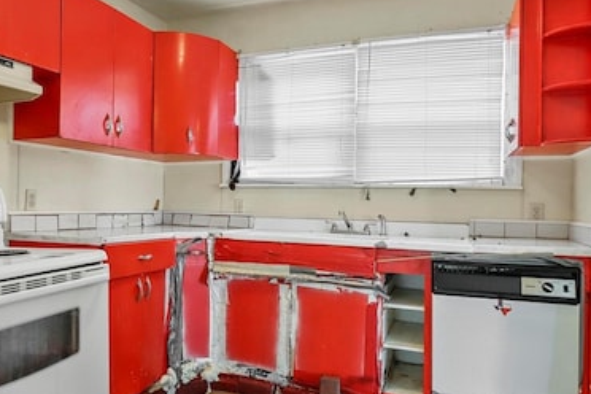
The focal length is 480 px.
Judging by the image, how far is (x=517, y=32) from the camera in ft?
8.68

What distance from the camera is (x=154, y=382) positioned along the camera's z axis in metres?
2.61

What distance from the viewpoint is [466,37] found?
3159mm

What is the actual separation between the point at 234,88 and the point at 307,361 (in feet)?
6.66

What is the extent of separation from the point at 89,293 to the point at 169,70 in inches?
69.6

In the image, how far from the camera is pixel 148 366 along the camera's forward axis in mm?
2553

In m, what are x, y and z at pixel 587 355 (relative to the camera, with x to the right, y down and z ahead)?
(1.30, 0.71, 2.34)

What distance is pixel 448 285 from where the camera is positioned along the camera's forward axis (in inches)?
98.3

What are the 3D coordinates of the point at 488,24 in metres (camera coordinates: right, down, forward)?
(1.18, -1.07, 3.14)

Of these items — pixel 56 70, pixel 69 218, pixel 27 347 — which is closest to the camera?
pixel 27 347

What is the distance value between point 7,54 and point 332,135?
2089 millimetres

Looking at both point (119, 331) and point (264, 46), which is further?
point (264, 46)

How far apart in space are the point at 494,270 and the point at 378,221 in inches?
36.9

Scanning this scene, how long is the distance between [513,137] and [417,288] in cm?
106

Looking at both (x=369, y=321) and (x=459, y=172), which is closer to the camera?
(x=369, y=321)

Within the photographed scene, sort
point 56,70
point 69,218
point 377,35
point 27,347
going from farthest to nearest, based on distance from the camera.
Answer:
1. point 377,35
2. point 69,218
3. point 56,70
4. point 27,347

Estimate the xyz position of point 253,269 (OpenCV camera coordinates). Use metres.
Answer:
(-0.26, 0.43, 2.83)

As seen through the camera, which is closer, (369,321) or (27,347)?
(27,347)

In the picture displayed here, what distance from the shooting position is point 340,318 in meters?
2.64

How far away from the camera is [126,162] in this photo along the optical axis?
3.35 m

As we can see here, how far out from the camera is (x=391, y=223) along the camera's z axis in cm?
324

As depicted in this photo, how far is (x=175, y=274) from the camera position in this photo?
2.77 m

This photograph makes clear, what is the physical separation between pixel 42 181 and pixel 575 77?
9.19 feet
